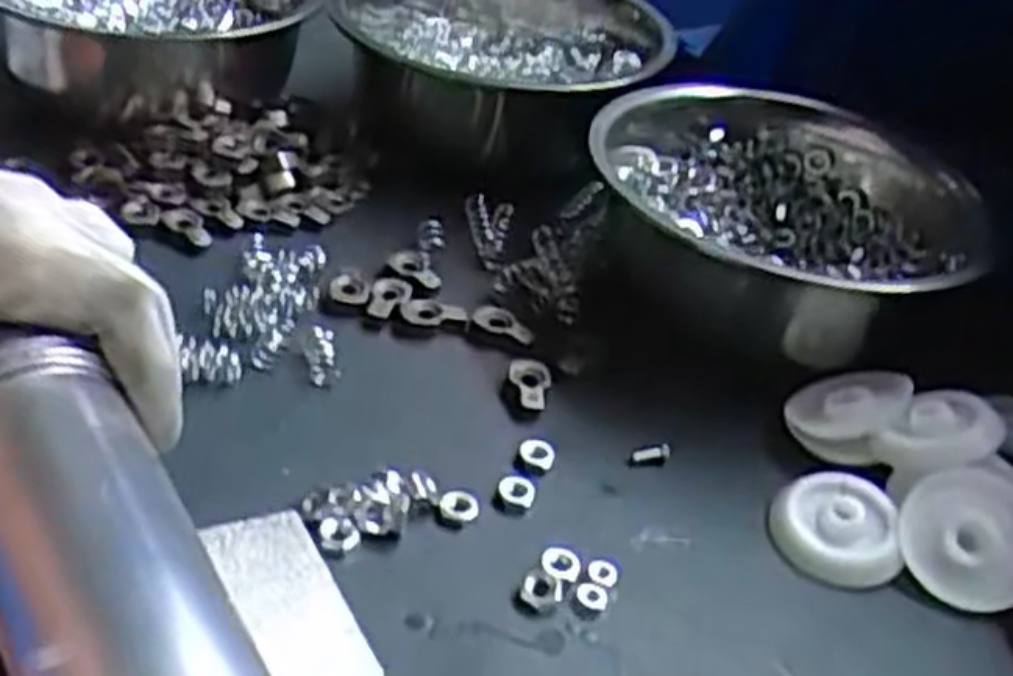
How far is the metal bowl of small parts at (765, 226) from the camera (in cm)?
50.8
